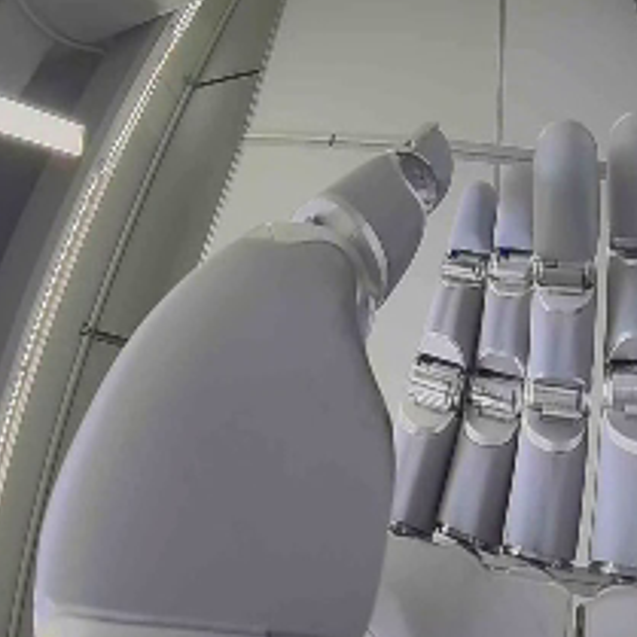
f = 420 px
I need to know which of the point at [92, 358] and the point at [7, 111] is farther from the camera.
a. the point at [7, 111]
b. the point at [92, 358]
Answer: b
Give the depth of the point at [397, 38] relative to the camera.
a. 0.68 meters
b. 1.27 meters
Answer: b
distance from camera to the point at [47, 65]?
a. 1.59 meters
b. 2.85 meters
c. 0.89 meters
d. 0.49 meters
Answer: a
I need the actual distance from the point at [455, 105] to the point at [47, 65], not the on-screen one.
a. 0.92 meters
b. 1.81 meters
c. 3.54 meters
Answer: b
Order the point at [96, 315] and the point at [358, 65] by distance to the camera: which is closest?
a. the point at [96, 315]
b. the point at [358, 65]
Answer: b
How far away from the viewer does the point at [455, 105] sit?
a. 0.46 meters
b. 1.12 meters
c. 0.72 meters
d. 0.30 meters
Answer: b
